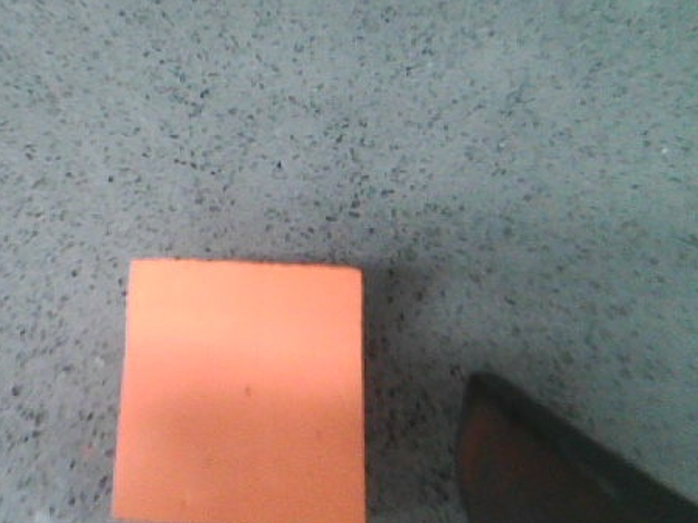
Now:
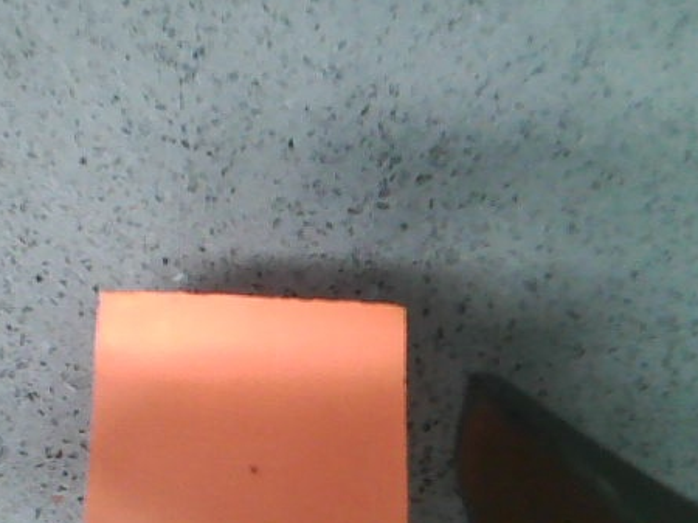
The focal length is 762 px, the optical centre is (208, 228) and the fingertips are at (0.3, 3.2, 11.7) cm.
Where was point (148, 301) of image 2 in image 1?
[167, 266]
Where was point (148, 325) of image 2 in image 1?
[167, 284]
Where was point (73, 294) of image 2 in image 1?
[102, 286]
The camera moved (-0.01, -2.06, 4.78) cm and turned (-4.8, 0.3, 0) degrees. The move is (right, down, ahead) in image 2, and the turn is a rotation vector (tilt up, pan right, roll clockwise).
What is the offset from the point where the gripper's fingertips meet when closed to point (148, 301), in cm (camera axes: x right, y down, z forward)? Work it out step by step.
In image 1: (167, 266)
Lens distortion: small
Without the rotation = (167, 266) rotated by (4.8, -0.3, 0) degrees = (163, 202)
Disparity in y = 202 - 301 = -99 px
Pixels from centre = 202 - 228 = -26 px
Depth = (focal length * move down - pixels from centre * move ahead) / disparity = (762 * (-2.06) - (-26) * 4.78) / (-99) = (-1569.72 - (-124.28)) / (-99) = -1445.44 / (-99) = 14.6 cm
Right of the camera = (x - centre x) * depth / focal length = (148 - 208) * 14.6 / 762 = -1.1 cm
Down from the camera = (y - centre y) * depth / focal length = (301 - 228) * 14.6 / 762 = 1.4 cm
From the fingertips = (right, down, depth) - fingertips = (-1.1, 1.4, 14.6) - (0.3, 3.2, 11.7) = (-1.4, -1.8, 2.9) cm
Would closing now pinch that exact spot? no
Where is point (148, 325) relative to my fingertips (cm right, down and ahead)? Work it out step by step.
In image 1: (167, 284)
Lens distortion: small
Without the rotation = (167, 284) rotated by (4.8, -0.3, 0) degrees = (163, 220)
Disparity in y = 220 - 325 = -105 px
Pixels from centre = 220 - 228 = -8 px
Depth = (focal length * move down - pixels from centre * move ahead) / disparity = (762 * (-2.06) - (-8) * 4.78) / (-105) = (-1569.72 - (-38.24)) / (-105) = -1531.48 / (-105) = 14.6 cm
Right of the camera = (x - centre x) * depth / focal length = (148 - 208) * 14.6 / 762 = -1.1 cm
Down from the camera = (y - centre y) * depth / focal length = (325 - 228) * 14.6 / 762 = 1.9 cm
From the fingertips = (right, down, depth) - fingertips = (-1.1, 1.9, 14.6) - (0.3, 3.2, 11.7) = (-1.4, -1.3, 2.9) cm
Would closing now pinch that exact spot? no
